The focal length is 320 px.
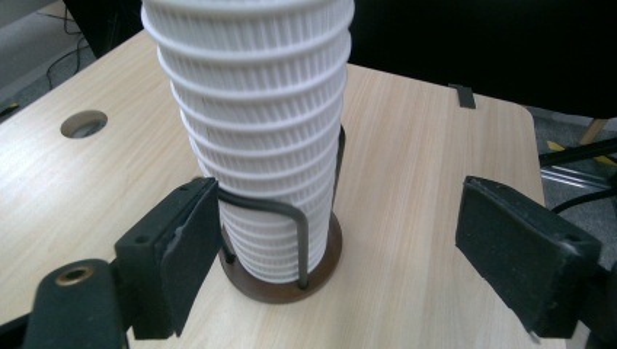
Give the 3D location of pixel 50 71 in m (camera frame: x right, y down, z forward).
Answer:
(-1.236, -0.491, 1.496)

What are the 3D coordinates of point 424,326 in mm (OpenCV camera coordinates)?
(90, 119, 245)

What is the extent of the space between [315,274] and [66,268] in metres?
0.210

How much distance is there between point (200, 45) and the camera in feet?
0.336

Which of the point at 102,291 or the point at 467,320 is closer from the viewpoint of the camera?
the point at 102,291

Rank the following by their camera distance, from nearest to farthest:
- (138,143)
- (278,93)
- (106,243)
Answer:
(278,93)
(106,243)
(138,143)

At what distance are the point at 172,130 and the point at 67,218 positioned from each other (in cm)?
13.8

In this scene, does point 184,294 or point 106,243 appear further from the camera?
point 106,243

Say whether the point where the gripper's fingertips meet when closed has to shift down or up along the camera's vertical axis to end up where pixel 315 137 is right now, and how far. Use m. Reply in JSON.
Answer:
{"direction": "up", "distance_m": 0.024}

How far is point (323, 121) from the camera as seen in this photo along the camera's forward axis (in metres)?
0.136

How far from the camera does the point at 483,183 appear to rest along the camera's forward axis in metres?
0.090

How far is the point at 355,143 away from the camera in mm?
370

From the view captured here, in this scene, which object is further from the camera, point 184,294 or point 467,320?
point 467,320

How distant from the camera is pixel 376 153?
36.1 centimetres

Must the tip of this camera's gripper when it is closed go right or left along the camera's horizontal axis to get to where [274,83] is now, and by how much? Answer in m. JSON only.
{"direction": "left", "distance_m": 0.022}

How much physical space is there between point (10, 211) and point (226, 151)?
0.971ft

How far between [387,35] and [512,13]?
394 millimetres

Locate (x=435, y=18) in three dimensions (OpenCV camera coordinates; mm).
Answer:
(428, -529, 1060)

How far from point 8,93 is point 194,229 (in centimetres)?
187.1

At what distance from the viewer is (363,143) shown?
371mm

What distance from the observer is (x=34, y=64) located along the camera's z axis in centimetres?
151.4

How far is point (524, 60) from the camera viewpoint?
1.104m

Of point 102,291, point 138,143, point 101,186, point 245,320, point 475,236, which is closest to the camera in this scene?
point 102,291

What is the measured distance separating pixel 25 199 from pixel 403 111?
425 mm

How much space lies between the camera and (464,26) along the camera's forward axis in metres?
1.066

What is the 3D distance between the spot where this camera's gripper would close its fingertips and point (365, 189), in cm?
22.0

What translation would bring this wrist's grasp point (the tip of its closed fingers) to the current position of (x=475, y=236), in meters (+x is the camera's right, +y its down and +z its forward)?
(0.039, 0.010, -0.022)
